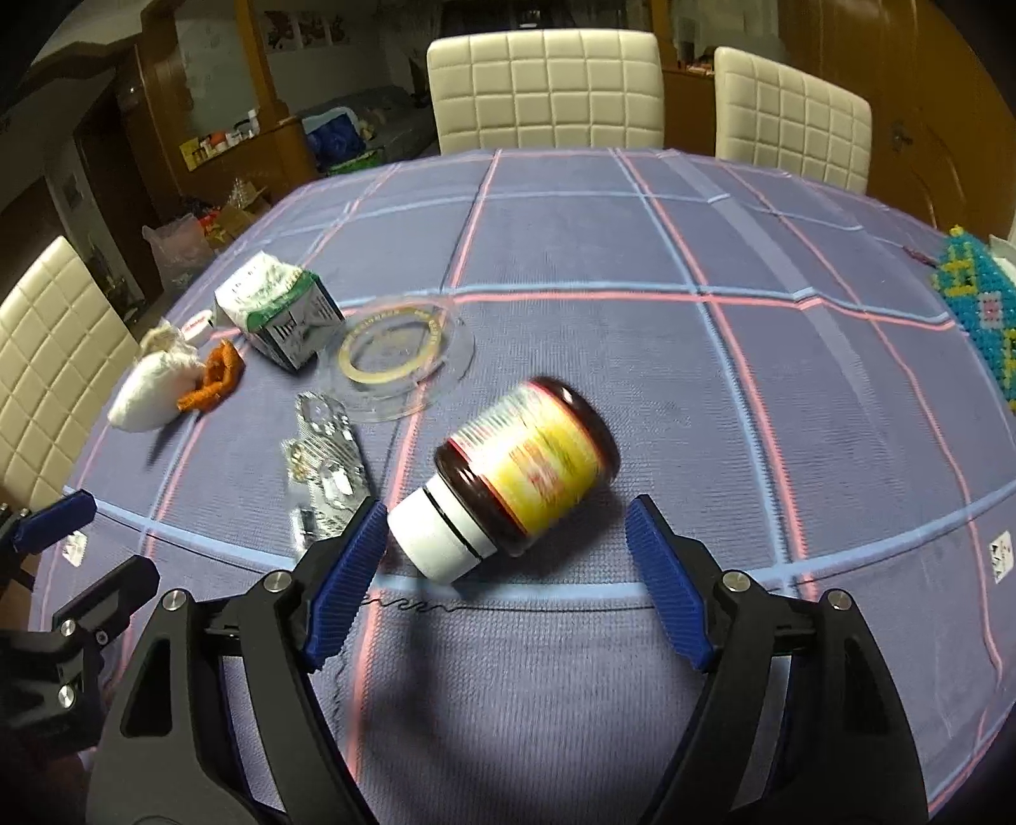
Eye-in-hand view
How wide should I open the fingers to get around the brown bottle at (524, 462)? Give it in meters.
0.038 m
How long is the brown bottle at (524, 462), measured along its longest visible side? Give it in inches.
2.7 in
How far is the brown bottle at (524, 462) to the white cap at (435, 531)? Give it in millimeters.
30 mm
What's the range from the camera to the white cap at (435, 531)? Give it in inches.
3.9 in
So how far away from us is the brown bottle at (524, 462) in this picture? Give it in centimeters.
10.3 cm
